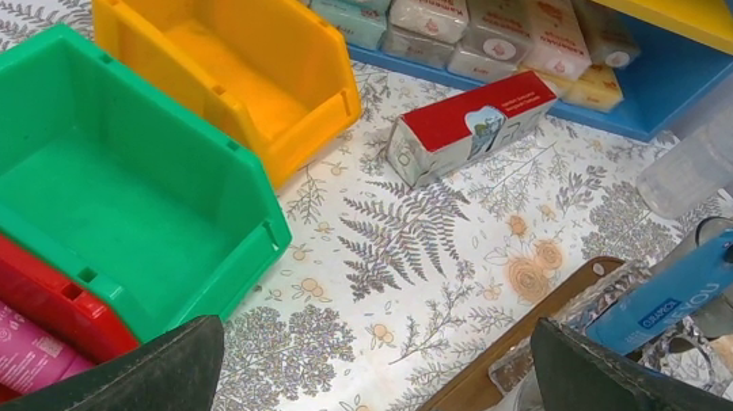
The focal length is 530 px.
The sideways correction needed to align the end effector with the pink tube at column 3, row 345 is 178 mm left.
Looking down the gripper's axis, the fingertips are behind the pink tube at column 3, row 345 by 47 mm.
